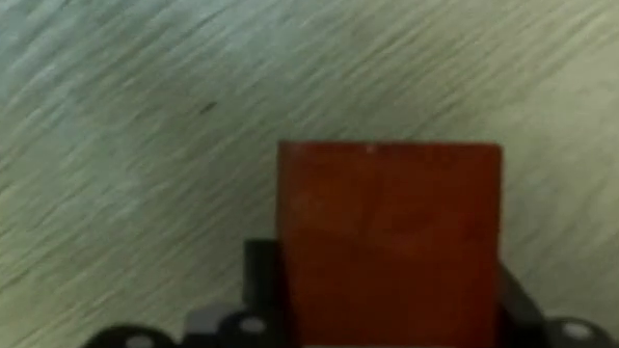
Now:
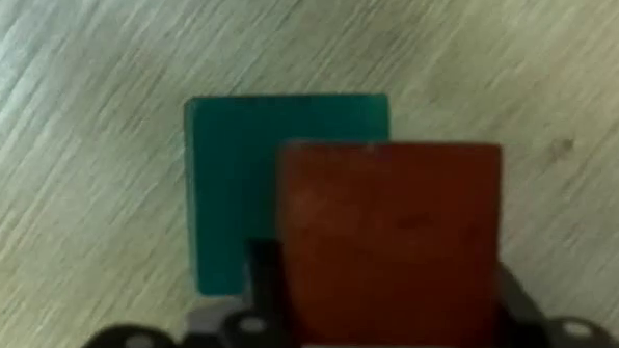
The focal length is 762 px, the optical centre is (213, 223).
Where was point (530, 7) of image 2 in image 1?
out of view
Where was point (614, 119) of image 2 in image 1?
out of view
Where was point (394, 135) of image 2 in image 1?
out of view
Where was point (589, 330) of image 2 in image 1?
on the gripper
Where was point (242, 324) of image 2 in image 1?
on the gripper
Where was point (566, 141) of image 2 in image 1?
out of view
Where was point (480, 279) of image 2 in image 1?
on the gripper
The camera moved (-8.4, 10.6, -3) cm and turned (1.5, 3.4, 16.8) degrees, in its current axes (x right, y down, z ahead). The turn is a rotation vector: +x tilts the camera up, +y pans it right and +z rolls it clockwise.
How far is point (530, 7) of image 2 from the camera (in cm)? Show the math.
Match in image 1: out of view, so can't triangulate
Depth by eye ≈ 24.4 cm
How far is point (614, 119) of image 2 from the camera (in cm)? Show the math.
Match in image 1: out of view, so can't triangulate
Depth by eye ≈ 25.0 cm
